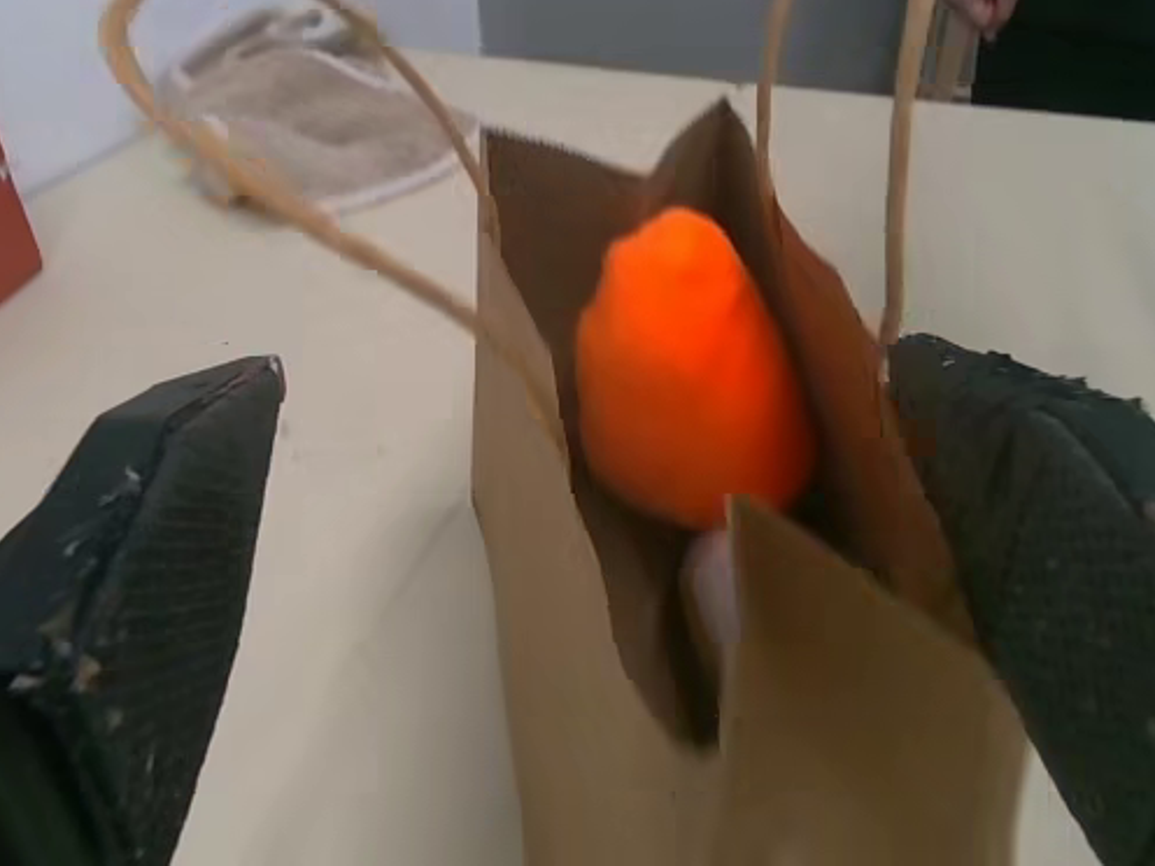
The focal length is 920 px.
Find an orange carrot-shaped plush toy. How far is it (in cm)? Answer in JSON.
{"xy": [690, 371], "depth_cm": 19.2}
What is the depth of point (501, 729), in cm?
27.2
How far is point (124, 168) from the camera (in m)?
0.621
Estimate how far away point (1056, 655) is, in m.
0.073
